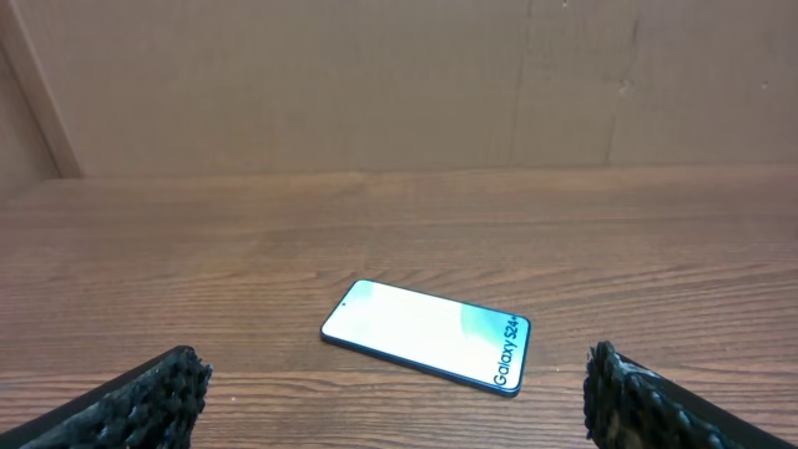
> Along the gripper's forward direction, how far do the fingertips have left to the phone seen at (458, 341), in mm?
170 mm.
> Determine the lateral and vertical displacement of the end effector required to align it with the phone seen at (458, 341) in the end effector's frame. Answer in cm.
Go 4.5 cm right and 14.5 cm down.
